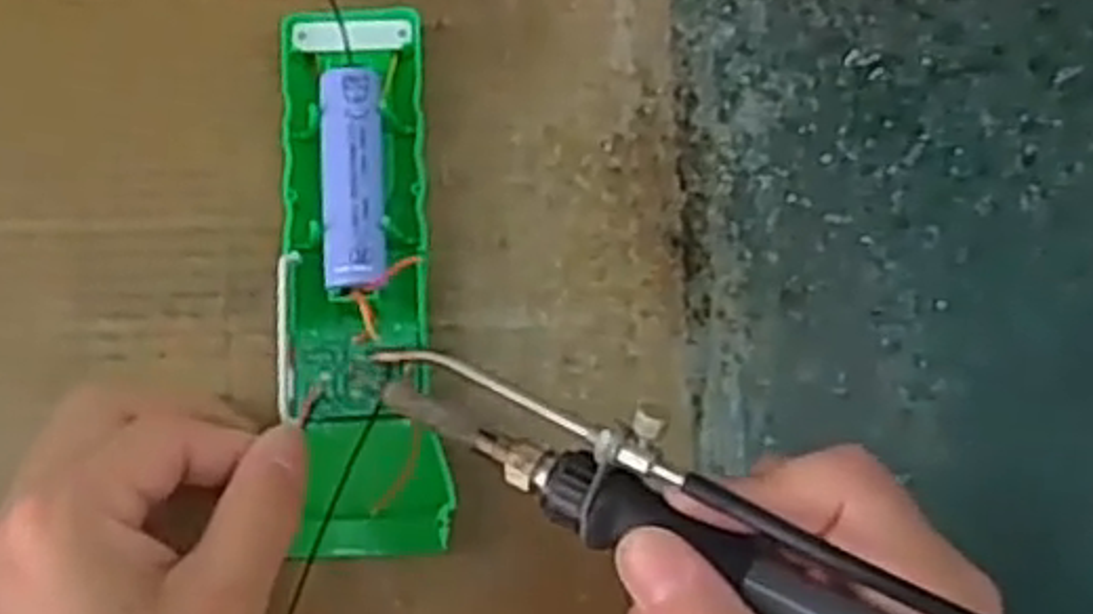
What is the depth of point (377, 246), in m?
0.351
